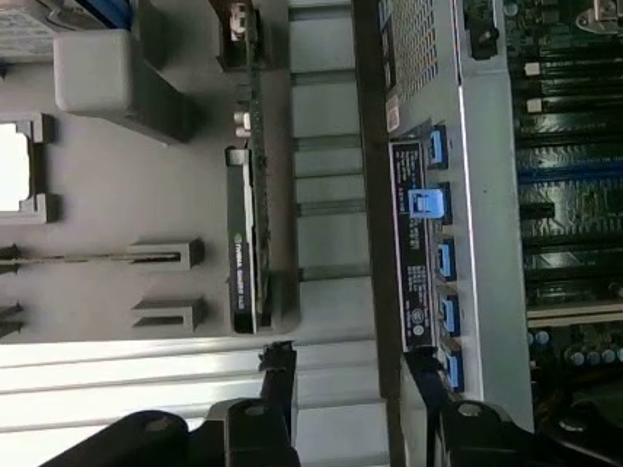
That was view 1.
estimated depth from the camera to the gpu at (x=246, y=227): 27.2 cm
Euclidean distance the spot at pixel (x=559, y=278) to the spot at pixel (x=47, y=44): 31.1 cm
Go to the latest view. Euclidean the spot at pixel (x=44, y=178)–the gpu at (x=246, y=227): 15.0 cm
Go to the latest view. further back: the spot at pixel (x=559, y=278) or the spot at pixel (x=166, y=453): The spot at pixel (x=559, y=278)
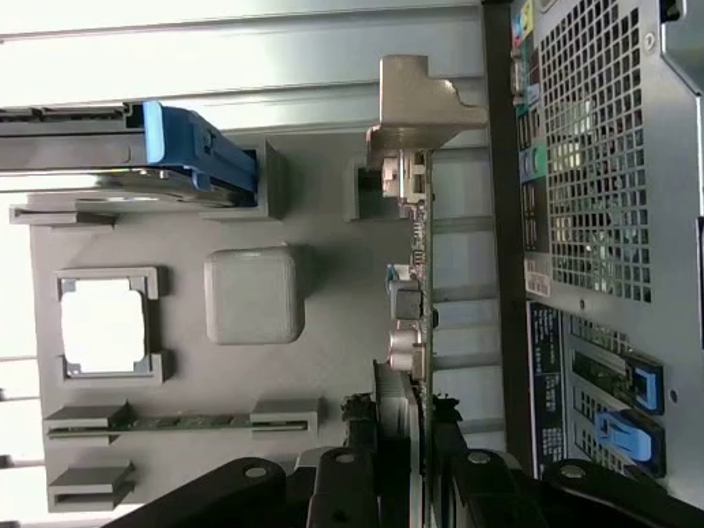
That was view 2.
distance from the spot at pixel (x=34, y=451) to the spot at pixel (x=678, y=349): 33.7 cm
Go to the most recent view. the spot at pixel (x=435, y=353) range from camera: 31.1 cm
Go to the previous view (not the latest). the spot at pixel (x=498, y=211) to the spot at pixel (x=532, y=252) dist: 16.7 cm
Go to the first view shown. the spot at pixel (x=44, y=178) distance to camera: 34.2 cm
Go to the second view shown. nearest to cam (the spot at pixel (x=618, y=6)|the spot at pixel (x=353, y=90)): The spot at pixel (x=618, y=6)
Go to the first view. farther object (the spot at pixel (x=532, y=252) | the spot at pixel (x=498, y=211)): The spot at pixel (x=532, y=252)
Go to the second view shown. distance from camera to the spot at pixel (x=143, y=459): 31.0 cm
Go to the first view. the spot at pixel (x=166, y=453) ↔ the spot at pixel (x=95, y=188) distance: 27.4 cm
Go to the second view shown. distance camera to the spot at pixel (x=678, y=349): 15.1 cm
